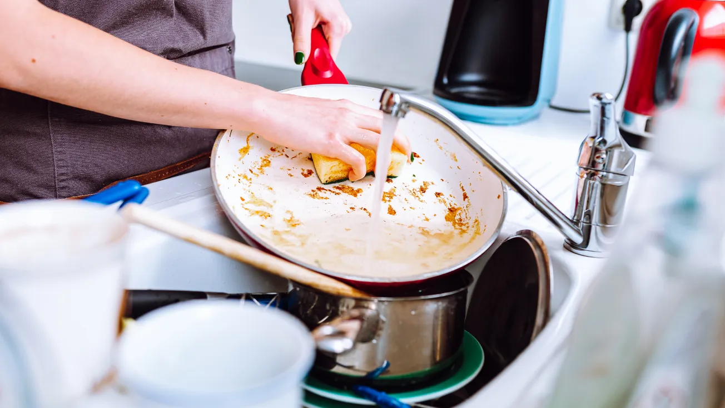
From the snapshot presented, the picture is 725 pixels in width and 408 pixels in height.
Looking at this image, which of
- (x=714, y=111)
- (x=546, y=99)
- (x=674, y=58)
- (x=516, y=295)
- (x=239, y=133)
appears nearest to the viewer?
(x=714, y=111)

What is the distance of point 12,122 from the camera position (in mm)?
757

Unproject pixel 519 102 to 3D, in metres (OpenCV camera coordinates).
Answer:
(0.33, -0.22, 1.22)

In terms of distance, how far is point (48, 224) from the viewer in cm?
33

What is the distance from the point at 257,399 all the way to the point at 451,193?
619 millimetres

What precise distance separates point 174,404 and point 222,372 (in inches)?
2.3

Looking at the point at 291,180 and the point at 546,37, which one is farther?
the point at 546,37

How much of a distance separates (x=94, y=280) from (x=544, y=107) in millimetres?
1207

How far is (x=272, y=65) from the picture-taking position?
1818mm

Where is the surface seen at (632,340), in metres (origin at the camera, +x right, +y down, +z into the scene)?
(0.14, 0.07, 0.30)

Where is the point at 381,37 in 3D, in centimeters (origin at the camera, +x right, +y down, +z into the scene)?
(5, -47, 159)

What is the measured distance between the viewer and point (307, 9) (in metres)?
1.01

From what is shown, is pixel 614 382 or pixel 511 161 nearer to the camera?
pixel 614 382

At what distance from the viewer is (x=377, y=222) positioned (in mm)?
698

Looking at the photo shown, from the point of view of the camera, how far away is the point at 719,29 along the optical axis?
1021mm

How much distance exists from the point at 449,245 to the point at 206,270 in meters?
0.31

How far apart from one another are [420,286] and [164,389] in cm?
42

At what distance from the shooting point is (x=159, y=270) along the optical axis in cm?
67

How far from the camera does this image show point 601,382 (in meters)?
0.31

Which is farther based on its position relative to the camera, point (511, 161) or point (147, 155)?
point (511, 161)

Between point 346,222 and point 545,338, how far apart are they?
31 cm

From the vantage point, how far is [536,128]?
1.24m

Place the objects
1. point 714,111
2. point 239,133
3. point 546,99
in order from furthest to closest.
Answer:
point 546,99
point 239,133
point 714,111
